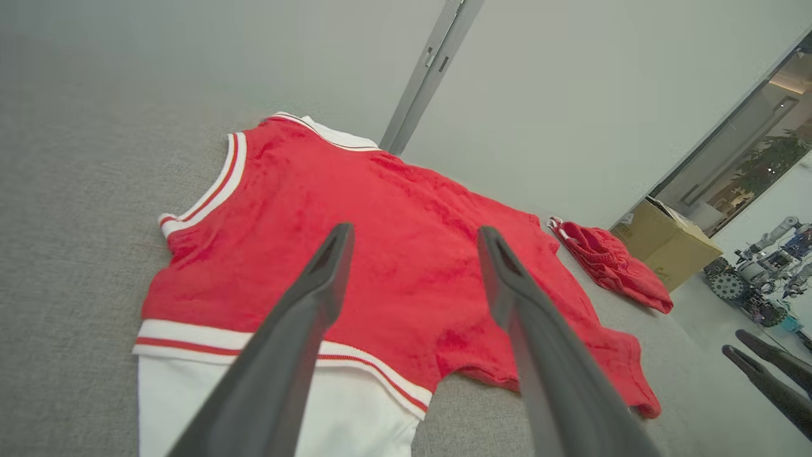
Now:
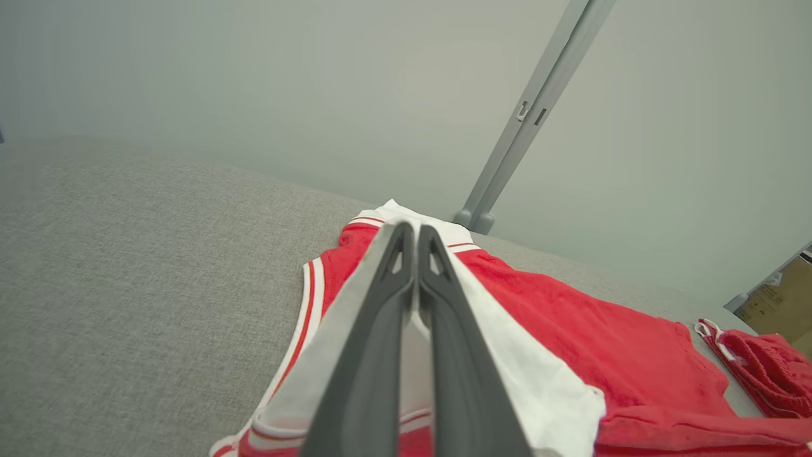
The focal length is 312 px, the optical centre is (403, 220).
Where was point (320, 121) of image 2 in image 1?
[238, 47]
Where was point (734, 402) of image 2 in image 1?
[563, 259]
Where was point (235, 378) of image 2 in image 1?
[173, 192]
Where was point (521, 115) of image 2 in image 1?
[428, 62]
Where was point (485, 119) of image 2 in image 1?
[396, 59]
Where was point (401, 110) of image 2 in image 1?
[318, 43]
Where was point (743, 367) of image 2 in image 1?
[575, 243]
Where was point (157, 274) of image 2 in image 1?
[93, 126]
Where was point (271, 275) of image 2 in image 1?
[198, 140]
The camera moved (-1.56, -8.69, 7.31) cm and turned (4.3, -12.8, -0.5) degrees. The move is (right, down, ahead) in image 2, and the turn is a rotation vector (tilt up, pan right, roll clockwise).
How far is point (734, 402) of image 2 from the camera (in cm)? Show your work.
In image 1: (563, 259)
Lens distortion: too large to triangulate
Depth by eye ≈ 27.7 cm
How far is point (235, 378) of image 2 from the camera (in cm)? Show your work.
In image 1: (173, 192)
Lens distortion: small
Corrected for the turn = (173, 192) rotated by (-4.3, 12.8, 0.5) degrees = (267, 216)
Disparity in y = 216 − 378 = -162 px
Pixels from centre = 216 − 220 = -4 px
Depth = (focal length × move down − pixels from centre × move ahead) / disparity = (312 × (-8.69) − (-4) × 7.31) / (-162) = (-2711.28 − (-29.24)) / (-162) = -2682.04 / (-162) = 16.6 cm
